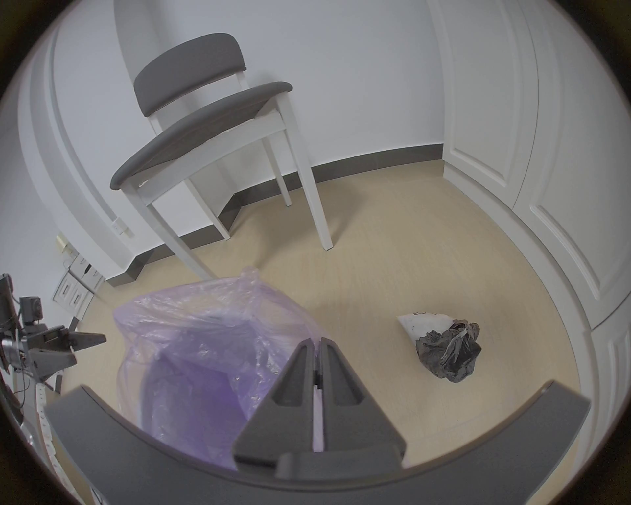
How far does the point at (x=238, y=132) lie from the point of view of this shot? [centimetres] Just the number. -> 25.1
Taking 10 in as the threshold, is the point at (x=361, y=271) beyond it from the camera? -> Yes
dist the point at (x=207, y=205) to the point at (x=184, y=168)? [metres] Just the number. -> 0.433
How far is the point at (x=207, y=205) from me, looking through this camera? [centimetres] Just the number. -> 61.7
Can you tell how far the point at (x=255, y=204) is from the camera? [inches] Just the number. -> 35.9
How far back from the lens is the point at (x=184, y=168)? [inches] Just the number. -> 9.5
